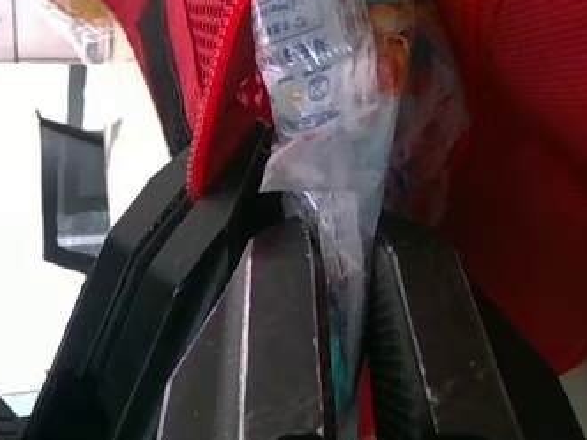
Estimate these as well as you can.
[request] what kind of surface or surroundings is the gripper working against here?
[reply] It's working up close against red fabric with mesh and zipper-like edging, like an open bag.
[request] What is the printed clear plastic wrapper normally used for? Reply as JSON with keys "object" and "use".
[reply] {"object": "printed clear plastic wrapper", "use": "packaging and protecting a product"}
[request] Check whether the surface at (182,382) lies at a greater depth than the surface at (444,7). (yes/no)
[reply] no
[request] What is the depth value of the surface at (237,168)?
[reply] 9.9 centimeters
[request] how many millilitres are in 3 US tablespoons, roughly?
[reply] 3 US tablespoons is about 44 mL.
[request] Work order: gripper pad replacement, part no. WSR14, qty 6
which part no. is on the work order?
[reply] WSR14
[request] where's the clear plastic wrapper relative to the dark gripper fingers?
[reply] Its lower end is between the two dark gripper fingers.
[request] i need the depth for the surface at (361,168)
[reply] 8.0 centimeters
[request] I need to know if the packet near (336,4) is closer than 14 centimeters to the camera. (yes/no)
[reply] yes
